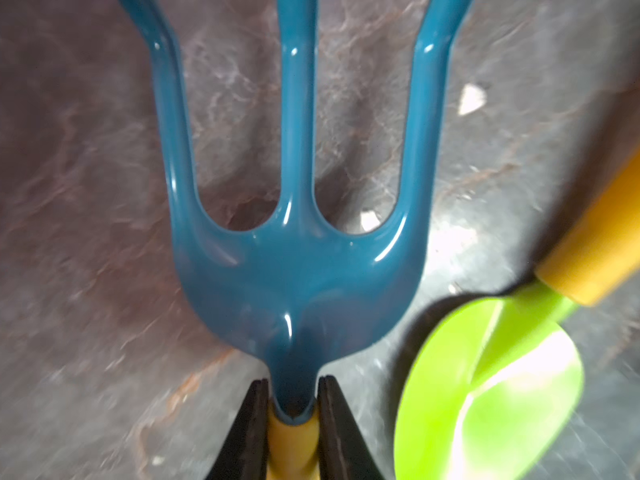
How far is the point at (515, 96) beyond the point at (309, 432) as seen from the camera? Answer in a sentence.
Answer: The distance from the camera to the point at (515, 96) exceeds that to the point at (309, 432) by 26 millimetres.
Verify: the point at (165, 70) has smaller depth from the camera than the point at (421, 281). Return a boolean.
Answer: True
Estimate the true distance between the point at (165, 70) and the point at (127, 147). Answer in a sentence.
Answer: The estimated distance from the point at (127, 147) to the point at (165, 70) is 27 millimetres.
Is the point at (396, 129) less than 50 millimetres from the camera? Return a boolean.
Answer: False
